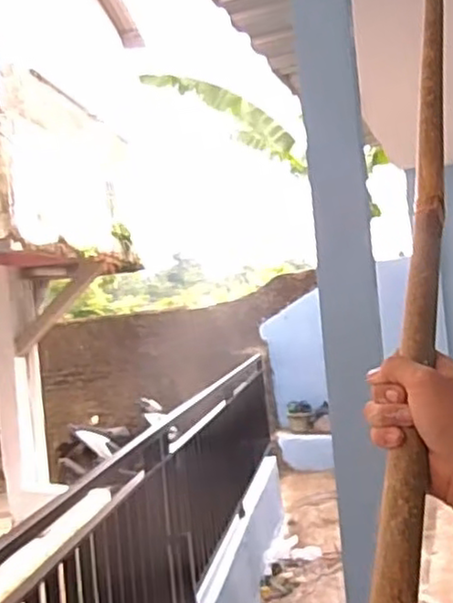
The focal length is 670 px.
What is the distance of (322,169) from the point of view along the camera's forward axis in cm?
207.0

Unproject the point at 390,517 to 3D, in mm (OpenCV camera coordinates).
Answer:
(109, 144, 447)

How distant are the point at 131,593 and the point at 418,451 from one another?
1833 mm

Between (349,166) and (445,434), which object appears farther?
(349,166)

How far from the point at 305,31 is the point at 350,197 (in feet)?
1.656

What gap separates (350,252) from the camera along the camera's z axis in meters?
2.092

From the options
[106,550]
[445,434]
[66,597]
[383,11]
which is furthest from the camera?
[383,11]

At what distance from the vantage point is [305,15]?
1.938m

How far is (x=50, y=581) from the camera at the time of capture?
1.496m

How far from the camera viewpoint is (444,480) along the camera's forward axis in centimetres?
46.6

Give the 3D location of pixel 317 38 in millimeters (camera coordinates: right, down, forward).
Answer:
(267, -768, 1948)

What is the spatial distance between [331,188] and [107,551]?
1.259 metres

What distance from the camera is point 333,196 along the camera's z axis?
2.068m

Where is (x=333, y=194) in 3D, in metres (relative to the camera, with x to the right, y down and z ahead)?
(0.333, -0.333, 2.071)

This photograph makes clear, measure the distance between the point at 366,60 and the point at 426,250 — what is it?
6.405 ft

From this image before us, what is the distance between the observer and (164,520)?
2357 mm

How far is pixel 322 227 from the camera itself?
6.868 ft

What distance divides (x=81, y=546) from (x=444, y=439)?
4.615ft

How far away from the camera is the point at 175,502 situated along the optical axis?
247.0 centimetres

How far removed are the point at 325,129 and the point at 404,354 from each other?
5.297 feet

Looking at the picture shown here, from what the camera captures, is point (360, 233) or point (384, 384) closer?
point (384, 384)

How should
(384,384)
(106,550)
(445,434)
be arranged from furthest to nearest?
(106,550), (384,384), (445,434)

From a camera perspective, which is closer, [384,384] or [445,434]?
[445,434]
